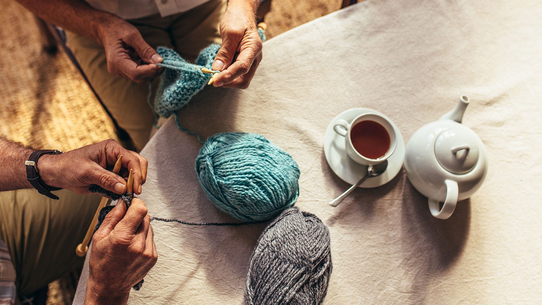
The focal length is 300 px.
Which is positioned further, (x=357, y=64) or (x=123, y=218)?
(x=357, y=64)

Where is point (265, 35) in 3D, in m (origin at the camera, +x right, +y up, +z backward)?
(-0.03, 0.69, -1.76)

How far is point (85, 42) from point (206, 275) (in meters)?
0.89

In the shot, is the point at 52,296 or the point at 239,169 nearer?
the point at 239,169

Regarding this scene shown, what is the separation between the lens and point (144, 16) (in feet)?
3.29

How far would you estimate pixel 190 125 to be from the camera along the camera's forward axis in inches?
29.7

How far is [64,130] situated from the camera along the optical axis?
4.96 ft

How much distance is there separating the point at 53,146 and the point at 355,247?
151 cm

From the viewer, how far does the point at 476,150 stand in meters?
0.63

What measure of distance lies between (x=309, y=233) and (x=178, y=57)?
0.55 m

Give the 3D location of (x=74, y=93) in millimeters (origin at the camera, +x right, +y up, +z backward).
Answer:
(-1047, 314, -1583)

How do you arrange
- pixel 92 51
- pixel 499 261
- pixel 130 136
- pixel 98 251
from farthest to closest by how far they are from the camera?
pixel 130 136 → pixel 92 51 → pixel 499 261 → pixel 98 251

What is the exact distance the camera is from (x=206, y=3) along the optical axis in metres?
1.07

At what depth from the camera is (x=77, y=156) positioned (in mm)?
666

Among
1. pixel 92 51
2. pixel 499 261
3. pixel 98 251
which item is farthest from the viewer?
pixel 92 51

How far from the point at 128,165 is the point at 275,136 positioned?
35 centimetres

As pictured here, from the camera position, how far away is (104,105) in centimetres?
111

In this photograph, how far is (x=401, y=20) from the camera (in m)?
0.85

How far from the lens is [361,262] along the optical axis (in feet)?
2.24

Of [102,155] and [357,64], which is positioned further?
[357,64]

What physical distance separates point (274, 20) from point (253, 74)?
115 cm

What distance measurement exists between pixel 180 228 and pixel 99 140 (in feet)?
3.59

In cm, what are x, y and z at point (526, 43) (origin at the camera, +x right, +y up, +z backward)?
(72, 31, -84)
